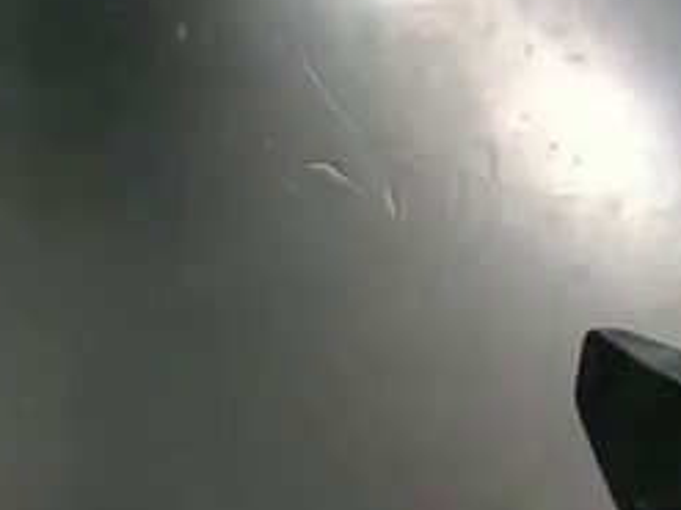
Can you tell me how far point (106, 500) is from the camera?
185mm

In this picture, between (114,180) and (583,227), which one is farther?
(583,227)

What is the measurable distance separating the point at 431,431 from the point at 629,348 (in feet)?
0.421

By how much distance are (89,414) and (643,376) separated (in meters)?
0.125

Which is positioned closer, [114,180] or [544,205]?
[114,180]

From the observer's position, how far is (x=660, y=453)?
0.099 meters

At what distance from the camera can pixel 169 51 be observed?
233 mm

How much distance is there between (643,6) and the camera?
1.088 ft

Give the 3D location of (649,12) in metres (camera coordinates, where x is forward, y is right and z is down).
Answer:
(0.332, 0.106, -0.085)

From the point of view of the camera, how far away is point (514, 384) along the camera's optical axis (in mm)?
246

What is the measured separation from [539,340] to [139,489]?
120mm

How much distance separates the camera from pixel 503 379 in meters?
0.245

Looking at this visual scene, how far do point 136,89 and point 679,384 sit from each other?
163 mm

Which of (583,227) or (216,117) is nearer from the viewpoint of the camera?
(216,117)

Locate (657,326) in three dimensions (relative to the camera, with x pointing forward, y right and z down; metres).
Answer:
(0.277, 0.090, 0.021)

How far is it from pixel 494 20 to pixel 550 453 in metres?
0.136

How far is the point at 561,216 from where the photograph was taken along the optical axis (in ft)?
0.906

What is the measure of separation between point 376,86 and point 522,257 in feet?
0.208

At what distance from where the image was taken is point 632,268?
0.281m

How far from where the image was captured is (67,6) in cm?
22.3

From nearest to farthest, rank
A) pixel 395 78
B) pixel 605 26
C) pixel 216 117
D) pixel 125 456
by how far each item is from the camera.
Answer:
pixel 125 456 → pixel 216 117 → pixel 395 78 → pixel 605 26

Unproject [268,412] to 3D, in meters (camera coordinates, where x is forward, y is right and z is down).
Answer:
(0.210, -0.017, 0.037)

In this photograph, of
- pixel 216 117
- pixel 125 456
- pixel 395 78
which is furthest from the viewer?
pixel 395 78
